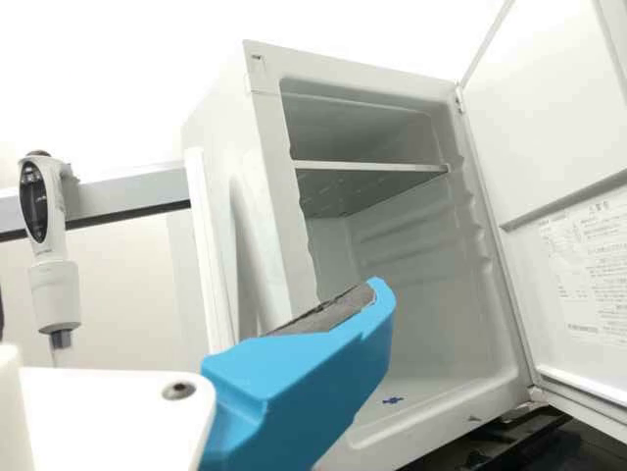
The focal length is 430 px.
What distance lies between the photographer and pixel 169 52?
3.461 feet

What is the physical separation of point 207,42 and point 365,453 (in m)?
0.99

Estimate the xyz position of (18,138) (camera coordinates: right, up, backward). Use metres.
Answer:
(-0.727, 0.234, -1.049)

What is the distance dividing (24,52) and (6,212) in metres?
0.85

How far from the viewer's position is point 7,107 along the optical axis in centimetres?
105.3

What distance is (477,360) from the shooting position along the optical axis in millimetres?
581

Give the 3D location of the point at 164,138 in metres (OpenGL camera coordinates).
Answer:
(-0.376, 0.236, -1.052)

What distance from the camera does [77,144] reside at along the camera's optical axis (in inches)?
41.52

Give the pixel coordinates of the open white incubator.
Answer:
(392, 246)

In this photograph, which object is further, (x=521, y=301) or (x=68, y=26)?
(x=68, y=26)

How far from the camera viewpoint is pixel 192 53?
1054 mm

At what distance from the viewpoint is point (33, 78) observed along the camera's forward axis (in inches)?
41.51

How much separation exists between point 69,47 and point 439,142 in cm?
96.1

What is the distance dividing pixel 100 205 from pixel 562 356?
518 mm

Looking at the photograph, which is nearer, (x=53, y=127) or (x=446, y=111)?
(x=446, y=111)

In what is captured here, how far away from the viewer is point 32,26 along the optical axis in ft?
3.45

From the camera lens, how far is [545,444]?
0.47 metres
